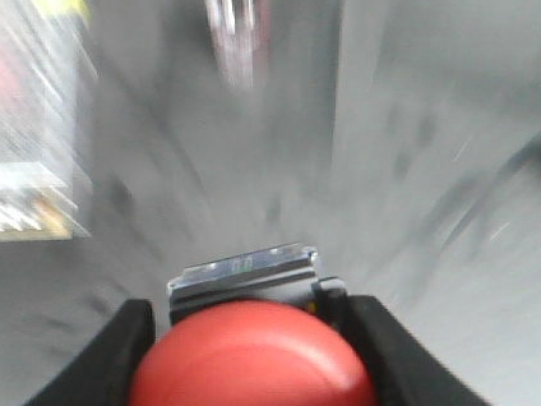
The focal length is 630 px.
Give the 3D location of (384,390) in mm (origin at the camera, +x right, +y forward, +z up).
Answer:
(17, 95, -28)

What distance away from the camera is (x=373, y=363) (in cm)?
10.0

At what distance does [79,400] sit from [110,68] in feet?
0.983

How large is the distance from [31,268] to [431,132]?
0.223m

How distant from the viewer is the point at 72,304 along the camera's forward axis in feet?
1.048

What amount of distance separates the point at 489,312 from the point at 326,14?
18.6cm

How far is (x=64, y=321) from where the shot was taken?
317 mm

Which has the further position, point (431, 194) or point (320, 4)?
point (320, 4)

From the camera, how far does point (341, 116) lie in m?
0.348

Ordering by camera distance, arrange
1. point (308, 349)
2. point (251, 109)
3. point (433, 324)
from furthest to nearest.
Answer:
point (251, 109)
point (433, 324)
point (308, 349)

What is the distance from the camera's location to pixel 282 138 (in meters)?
0.345

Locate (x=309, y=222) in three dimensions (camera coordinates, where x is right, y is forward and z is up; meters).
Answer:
(0.020, 0.332, -0.010)

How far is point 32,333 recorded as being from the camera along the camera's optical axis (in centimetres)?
31.5

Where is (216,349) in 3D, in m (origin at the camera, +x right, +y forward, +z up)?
(-0.008, 0.093, -0.021)

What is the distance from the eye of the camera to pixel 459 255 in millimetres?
326

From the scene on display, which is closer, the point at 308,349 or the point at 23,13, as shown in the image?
the point at 308,349

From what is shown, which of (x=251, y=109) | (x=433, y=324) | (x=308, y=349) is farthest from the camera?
(x=251, y=109)

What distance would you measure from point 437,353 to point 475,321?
0.025 metres

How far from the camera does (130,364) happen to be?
0.314 feet

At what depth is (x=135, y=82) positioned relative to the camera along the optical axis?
1.160 feet

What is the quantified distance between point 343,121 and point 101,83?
0.138 meters

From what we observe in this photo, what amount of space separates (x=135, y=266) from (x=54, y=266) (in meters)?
0.042
